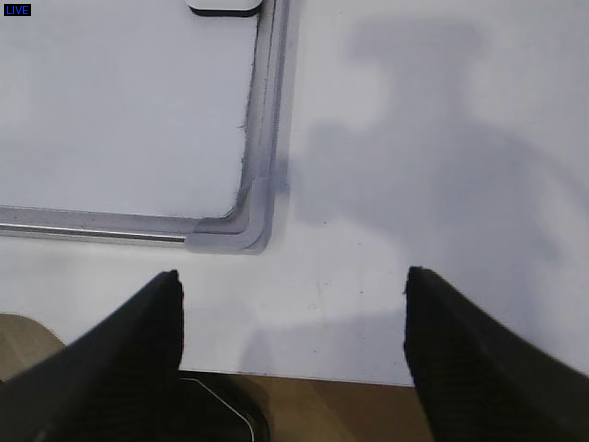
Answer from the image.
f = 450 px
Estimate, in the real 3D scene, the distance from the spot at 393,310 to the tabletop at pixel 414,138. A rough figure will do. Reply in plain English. Straight line: 119 millimeters.
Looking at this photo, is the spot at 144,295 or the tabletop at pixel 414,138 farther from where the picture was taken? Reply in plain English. That's the tabletop at pixel 414,138.
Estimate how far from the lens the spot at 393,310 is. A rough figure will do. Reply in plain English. The camera is 278 millimeters from the spot at 393,310.
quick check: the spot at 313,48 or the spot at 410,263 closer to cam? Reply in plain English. Closer: the spot at 410,263
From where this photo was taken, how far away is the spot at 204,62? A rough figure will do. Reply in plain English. Close to 327 millimeters.
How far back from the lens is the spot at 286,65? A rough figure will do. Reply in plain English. Its depth is about 330 millimeters.
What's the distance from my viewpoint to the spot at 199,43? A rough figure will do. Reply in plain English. I'd estimate 332 millimeters.
